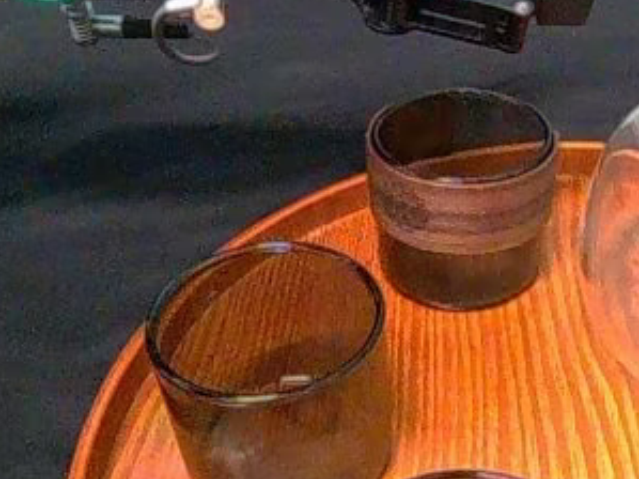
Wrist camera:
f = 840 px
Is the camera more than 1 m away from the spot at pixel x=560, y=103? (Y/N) N
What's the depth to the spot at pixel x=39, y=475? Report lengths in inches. about 11.1 in
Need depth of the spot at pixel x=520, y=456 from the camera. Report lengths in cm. about 26.0 cm
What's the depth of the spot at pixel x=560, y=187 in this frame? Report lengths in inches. about 15.0 in
